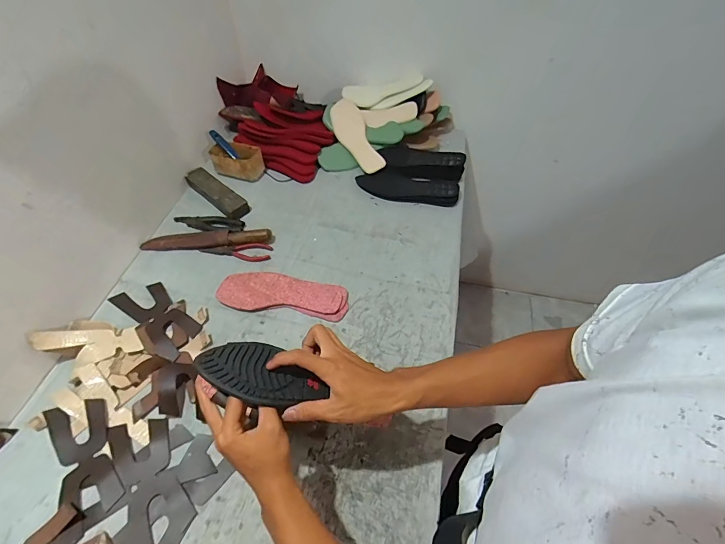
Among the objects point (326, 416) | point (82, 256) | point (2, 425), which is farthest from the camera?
point (82, 256)

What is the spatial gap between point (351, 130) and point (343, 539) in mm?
897

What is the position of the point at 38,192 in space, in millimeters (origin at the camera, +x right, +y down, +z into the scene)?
(-506, -124, 594)

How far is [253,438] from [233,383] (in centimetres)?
6.4

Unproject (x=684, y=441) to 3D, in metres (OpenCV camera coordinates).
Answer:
(0.179, 0.094, 0.212)

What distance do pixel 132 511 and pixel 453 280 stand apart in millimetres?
648

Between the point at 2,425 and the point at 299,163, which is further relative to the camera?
the point at 299,163

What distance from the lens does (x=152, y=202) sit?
865 mm

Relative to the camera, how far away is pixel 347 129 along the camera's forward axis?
1.020 m

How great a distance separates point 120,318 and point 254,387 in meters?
0.445

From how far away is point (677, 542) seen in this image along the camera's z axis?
0.190m

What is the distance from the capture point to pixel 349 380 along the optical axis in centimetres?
43.4

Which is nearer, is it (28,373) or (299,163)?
(28,373)

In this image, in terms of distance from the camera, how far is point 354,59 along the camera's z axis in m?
0.977

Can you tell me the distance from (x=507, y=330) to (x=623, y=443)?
133.2cm

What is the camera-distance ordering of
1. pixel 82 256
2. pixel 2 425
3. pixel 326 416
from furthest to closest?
pixel 82 256
pixel 2 425
pixel 326 416

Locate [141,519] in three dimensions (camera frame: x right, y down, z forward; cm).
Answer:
(-30.8, 34.5, 53.0)

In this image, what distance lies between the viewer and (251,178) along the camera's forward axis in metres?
0.969

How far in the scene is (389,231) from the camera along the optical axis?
2.880ft

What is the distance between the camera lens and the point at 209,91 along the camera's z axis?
0.968 metres

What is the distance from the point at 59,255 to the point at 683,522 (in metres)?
0.832

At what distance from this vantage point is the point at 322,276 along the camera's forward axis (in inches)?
31.89
